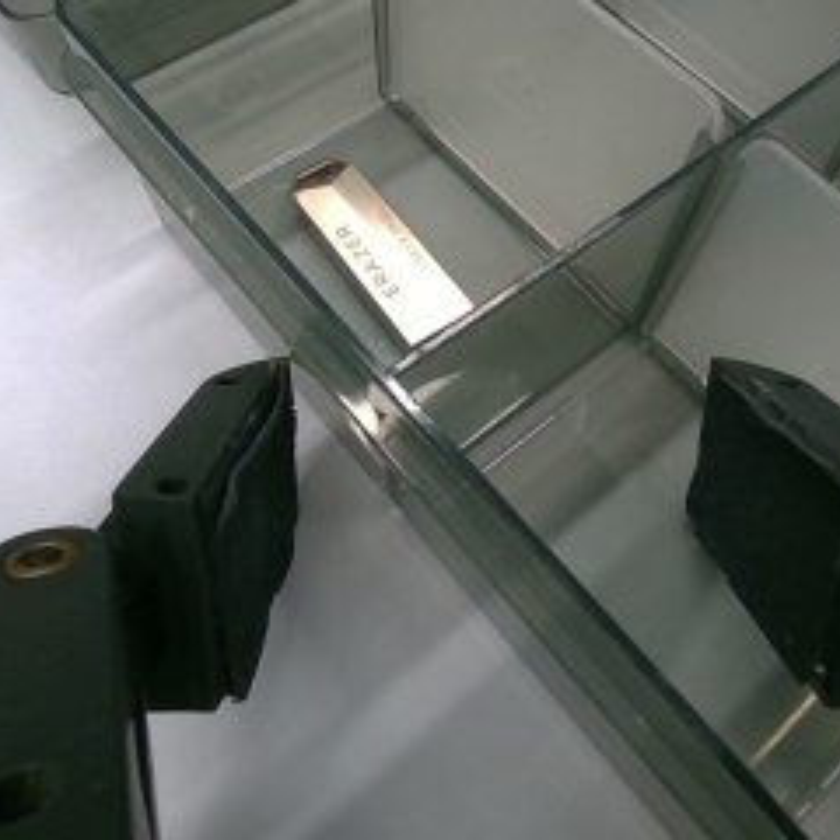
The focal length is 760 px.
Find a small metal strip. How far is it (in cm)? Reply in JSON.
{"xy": [418, 302], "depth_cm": 11.4}
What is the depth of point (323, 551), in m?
0.104
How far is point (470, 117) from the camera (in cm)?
12.2
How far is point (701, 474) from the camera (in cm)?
9.0
